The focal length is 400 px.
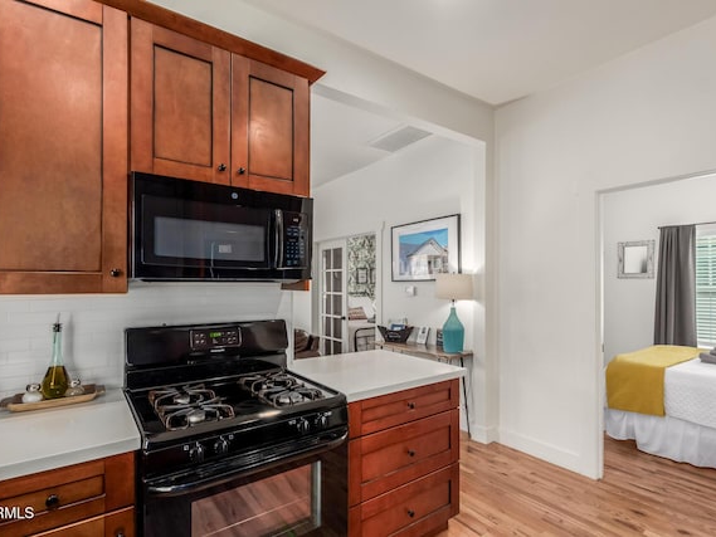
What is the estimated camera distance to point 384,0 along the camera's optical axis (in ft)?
6.93

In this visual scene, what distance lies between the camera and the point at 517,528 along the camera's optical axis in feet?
7.47

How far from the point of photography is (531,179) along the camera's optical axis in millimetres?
3283

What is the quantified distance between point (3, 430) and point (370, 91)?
2547mm

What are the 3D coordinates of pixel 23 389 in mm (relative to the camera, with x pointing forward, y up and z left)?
(1585, -494, 1369)

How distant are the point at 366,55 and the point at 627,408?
349cm

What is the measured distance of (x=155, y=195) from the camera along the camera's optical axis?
5.18 ft

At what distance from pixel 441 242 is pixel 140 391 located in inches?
118

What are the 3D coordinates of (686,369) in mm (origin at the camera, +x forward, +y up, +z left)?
(3303, -820, -2670)

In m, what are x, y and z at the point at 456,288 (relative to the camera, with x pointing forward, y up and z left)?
(3.39, -0.17, -0.83)

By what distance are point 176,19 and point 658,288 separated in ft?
18.5

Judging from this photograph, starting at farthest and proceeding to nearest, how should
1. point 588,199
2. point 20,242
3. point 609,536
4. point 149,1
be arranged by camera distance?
point 588,199, point 609,536, point 149,1, point 20,242

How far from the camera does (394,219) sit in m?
4.65

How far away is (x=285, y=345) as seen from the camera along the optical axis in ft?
7.19

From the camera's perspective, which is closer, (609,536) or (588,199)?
(609,536)

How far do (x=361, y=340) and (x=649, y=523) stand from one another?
11.1 ft

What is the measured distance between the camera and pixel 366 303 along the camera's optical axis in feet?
17.7

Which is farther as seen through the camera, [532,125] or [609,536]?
[532,125]

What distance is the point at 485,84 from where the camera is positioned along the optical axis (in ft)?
10.1

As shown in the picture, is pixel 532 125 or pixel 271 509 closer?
pixel 271 509

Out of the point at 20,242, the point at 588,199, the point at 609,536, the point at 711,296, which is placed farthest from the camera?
the point at 711,296

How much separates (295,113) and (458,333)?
2.33 metres

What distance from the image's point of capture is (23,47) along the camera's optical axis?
1375mm
